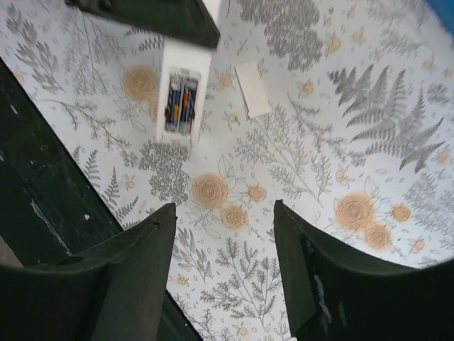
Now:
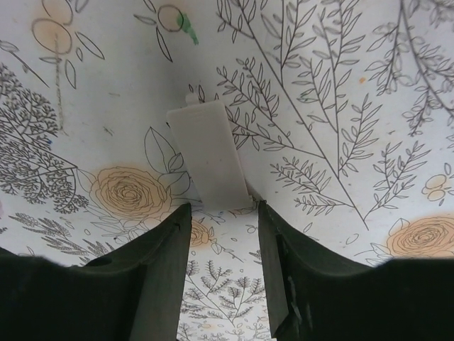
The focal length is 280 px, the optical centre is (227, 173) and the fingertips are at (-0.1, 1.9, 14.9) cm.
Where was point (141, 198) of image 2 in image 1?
[213, 193]
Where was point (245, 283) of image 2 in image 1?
[267, 265]
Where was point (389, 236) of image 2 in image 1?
[335, 212]
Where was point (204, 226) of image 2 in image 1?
[242, 211]
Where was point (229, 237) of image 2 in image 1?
[254, 219]
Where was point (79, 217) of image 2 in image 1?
[180, 209]
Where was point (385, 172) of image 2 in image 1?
[316, 171]
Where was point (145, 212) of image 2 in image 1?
[214, 202]
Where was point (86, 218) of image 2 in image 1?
[183, 209]
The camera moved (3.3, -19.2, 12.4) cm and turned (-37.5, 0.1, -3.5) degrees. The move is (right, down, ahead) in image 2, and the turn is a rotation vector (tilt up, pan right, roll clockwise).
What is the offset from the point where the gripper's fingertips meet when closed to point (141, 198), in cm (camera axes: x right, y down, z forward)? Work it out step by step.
In image 1: (213, 193)
Lens distortion: small
Corrected for the turn = (213, 193) rotated by (37.5, -0.1, 3.5) degrees = (215, -13)
Shift in y = -13 − 198 = -211 px
Pixels from centre = -13 − 173 = -186 px
Depth = (focal length × move down − pixels from centre × move ahead) / shift = (280 × (-19.2) − (-186) × 12.4) / (-211) = (-5376 − (-2306.4)) / (-211) = -3069.6 / (-211) = 14.5 cm
Right of the camera = (x − centre x) × depth / focal length = (141 − 227) × 14.5 / 280 = -4.5 cm
Down from the camera = (y − centre y) × depth / focal length = (198 − 173) × 14.5 / 280 = 1.3 cm
Offset = (right, down, depth) − fingertips = (-4.5, 1.3, 14.5) − (-0.1, 1.9, 14.9) = (-4.4, -0.6, -0.4) cm
Would closing now pinch that exact spot? maybe
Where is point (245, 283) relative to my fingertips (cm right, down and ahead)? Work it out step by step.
In image 1: (267, 265)
Lens distortion: small
Corrected for the turn = (267, 265) rotated by (37.5, -0.1, 3.5) degrees = (267, 77)
Shift in y = 77 − 283 = -206 px
Pixels from centre = 77 − 173 = -96 px
Depth = (focal length × move down − pixels from centre × move ahead) / shift = (280 × (-19.2) − (-96) × 12.4) / (-206) = (-5376 − (-1190.4)) / (-206) = -4185.6 / (-206) = 20.3 cm
Right of the camera = (x − centre x) × depth / focal length = (245 − 227) × 20.3 / 280 = 1.3 cm
Down from the camera = (y − centre y) × depth / focal length = (283 − 173) × 20.3 / 280 = 8.0 cm
Offset = (right, down, depth) − fingertips = (1.3, 8.0, 20.3) − (-0.1, 1.9, 14.9) = (1.4, 6.1, 5.4) cm
Would closing now pinch that exact spot? no
